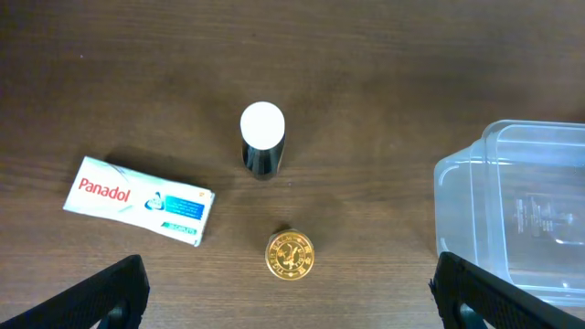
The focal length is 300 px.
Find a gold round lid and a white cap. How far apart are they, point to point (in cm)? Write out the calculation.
Gold round lid: at (289, 249), depth ≈ 24.3 cm
White cap: at (262, 118), depth ≈ 20.0 cm
Gap across the image ≈ 10.2 cm
Depth gap = 24.3 − 20.0 = 4.3 cm
Straight-line distance = √(gap across the image² + depth gap²) = √(10.2² + 4.3²) = 11.1 cm
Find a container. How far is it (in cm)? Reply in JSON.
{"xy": [510, 181], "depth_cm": 32.1}
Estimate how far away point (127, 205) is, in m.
0.259
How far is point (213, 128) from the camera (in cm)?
31.1
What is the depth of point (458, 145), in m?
0.325
